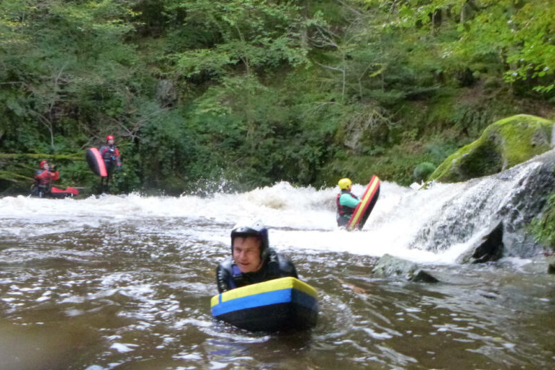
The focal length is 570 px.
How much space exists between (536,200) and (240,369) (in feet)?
19.2

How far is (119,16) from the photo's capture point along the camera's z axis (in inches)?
800

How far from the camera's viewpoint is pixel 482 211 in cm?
813

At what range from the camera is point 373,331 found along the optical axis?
4022mm

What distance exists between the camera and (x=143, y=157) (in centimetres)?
1834

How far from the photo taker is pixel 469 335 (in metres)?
3.91

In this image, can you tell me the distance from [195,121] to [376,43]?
6.49 m

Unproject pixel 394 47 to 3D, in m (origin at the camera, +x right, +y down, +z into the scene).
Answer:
(3.37, -3.97, 16.33)

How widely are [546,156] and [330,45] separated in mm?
11185

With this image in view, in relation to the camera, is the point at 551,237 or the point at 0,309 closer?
the point at 0,309

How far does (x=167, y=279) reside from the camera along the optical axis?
225 inches

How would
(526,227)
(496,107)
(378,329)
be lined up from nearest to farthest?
1. (378,329)
2. (526,227)
3. (496,107)

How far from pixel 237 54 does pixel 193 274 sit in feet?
44.2

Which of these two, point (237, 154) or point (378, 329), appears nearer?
point (378, 329)

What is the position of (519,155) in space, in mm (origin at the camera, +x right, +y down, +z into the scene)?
(4473, -548, 10447)

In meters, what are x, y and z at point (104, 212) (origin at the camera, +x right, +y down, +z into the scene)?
(-3.71, 0.59, 12.12)

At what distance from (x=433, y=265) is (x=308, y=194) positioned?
866 centimetres

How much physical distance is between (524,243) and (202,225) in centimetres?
554

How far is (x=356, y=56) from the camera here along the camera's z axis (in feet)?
54.4

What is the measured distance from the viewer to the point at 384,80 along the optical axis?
1729 cm

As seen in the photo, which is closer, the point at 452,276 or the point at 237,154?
the point at 452,276

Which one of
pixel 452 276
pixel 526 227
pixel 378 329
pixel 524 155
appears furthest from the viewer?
pixel 524 155

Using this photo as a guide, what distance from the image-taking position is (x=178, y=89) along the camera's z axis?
19982 mm
